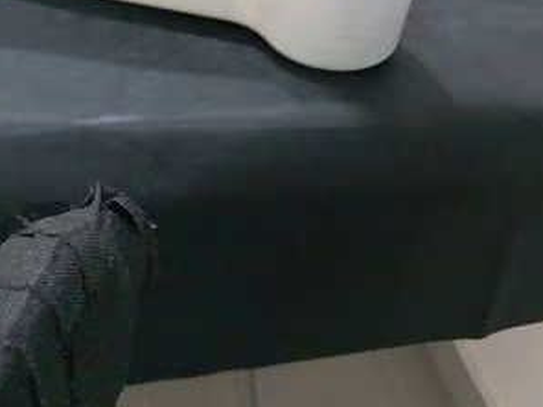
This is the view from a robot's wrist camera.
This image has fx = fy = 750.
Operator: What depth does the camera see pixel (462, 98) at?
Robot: 25.6 centimeters
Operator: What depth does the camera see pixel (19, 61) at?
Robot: 23.8 centimeters
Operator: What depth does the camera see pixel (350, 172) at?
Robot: 24.0 centimeters
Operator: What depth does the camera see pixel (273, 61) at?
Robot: 25.6 centimeters
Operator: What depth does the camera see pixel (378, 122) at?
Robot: 24.1 centimeters
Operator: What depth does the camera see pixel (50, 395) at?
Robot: 7.8 centimeters
